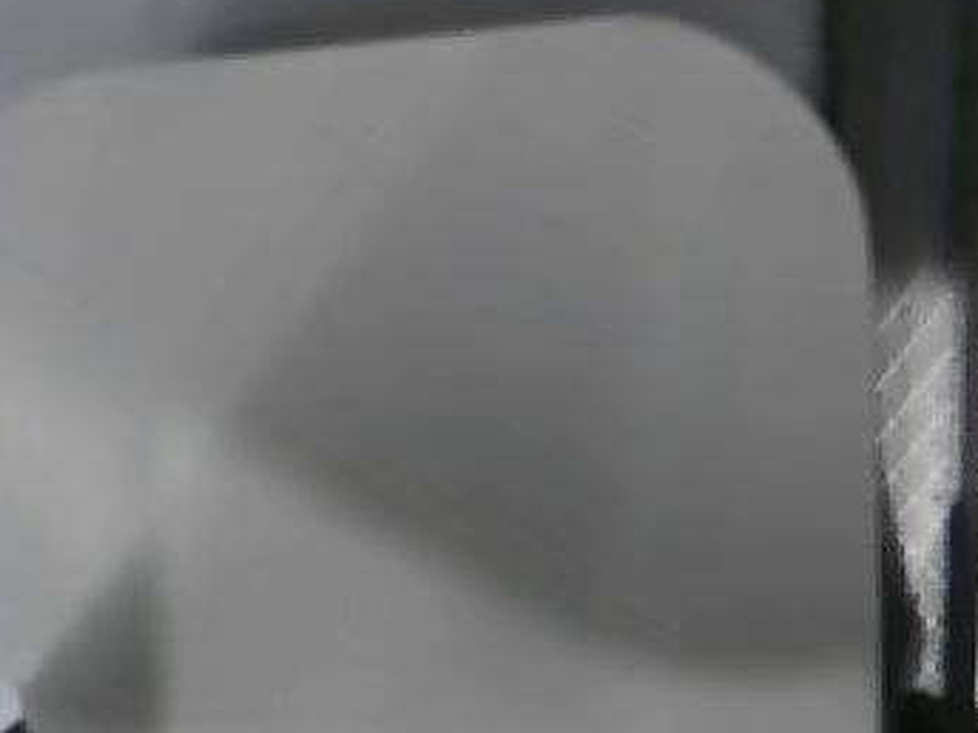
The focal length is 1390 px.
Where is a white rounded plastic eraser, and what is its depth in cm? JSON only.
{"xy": [444, 583], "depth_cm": 9.3}
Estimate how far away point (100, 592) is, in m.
0.098
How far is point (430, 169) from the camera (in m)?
0.084
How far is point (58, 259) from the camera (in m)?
0.090
